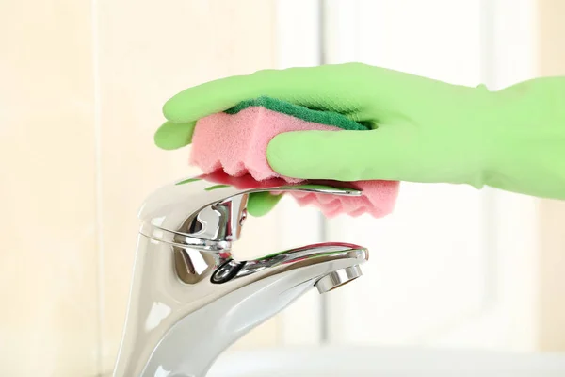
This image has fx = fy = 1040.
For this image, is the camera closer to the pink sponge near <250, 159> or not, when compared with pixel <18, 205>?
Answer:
Yes.
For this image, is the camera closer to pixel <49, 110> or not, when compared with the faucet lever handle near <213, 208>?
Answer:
No.
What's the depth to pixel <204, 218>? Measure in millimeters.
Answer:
About 487 millimeters.
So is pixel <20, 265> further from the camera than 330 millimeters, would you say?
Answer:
Yes.
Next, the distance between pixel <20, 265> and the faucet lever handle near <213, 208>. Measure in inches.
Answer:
I'd say 5 inches.
